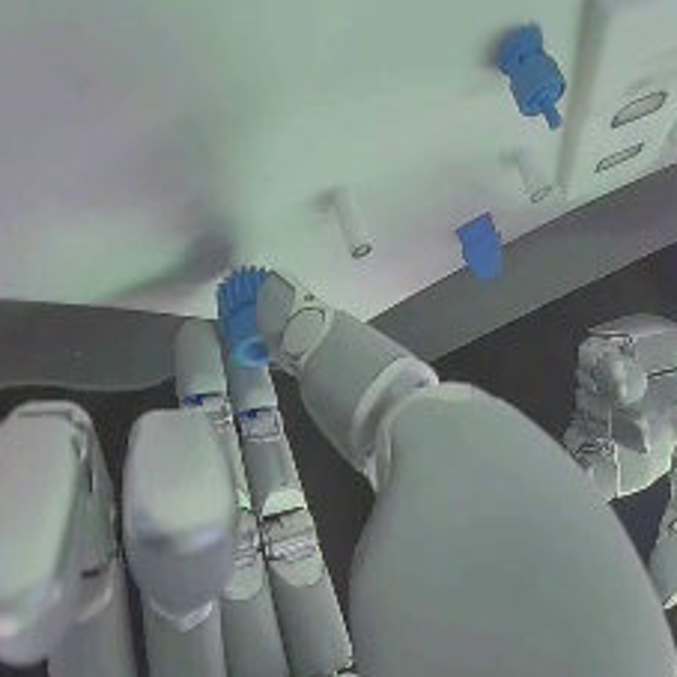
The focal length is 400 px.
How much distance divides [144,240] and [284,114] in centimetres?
5.0

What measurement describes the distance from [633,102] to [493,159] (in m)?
0.057

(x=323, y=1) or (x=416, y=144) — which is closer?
(x=323, y=1)

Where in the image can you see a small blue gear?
(243, 305)

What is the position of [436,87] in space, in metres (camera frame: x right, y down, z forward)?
(0.026, -0.057, 0.104)

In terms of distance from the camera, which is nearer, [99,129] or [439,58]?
[99,129]

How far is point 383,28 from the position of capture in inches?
3.23

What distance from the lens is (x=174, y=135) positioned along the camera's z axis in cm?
8.6

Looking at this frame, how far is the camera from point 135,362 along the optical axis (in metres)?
0.181

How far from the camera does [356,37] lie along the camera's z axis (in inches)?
3.23

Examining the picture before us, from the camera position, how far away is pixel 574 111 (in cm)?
12.5

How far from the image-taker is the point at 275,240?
5.74 inches

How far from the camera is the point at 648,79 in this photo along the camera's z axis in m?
0.105

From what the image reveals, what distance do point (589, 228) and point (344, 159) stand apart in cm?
24.7

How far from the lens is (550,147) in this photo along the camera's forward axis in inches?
5.96

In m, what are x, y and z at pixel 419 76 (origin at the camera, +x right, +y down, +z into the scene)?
(0.020, -0.056, 0.099)

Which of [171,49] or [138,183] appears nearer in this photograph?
[171,49]

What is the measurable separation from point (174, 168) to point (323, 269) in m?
0.097
